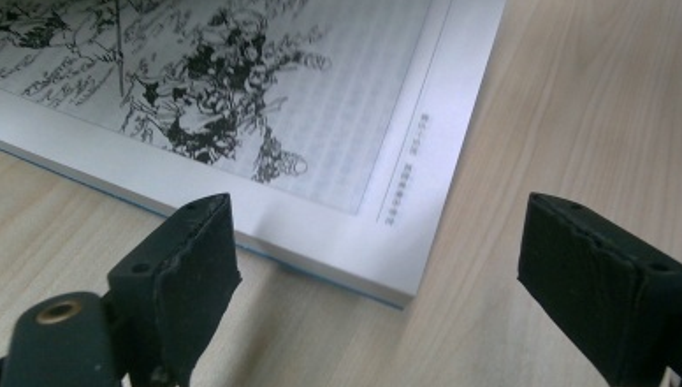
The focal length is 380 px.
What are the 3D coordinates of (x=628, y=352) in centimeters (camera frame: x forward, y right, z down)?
(6.1, 4.6, 2.5)

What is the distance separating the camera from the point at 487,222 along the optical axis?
0.167 metres

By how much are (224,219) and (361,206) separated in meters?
0.068

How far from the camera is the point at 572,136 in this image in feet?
0.632

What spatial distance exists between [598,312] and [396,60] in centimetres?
13.9

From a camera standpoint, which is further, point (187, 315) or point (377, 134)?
point (377, 134)

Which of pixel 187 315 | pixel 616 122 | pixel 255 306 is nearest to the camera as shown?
pixel 187 315

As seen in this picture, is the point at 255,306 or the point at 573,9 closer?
the point at 255,306

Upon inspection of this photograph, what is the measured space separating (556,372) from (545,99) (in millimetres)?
132

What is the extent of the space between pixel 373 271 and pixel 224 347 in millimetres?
59

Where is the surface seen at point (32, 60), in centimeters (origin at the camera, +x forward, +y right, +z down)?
(16.3, -13.3, -5.7)

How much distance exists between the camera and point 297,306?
142mm

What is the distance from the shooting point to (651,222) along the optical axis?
17.9cm

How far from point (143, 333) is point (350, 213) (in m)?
0.093

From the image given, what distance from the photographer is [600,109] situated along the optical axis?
0.203 meters

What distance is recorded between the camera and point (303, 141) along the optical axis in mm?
158

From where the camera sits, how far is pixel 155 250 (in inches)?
2.64

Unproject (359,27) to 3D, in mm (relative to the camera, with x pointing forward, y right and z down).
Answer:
(185, 9, -81)

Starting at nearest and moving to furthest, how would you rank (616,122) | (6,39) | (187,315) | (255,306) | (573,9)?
(187,315) → (255,306) → (6,39) → (616,122) → (573,9)

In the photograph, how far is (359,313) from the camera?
14.4cm

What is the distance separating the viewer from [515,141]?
0.186 m

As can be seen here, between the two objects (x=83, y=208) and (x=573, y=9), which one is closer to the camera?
(x=83, y=208)

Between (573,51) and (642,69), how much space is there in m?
0.043
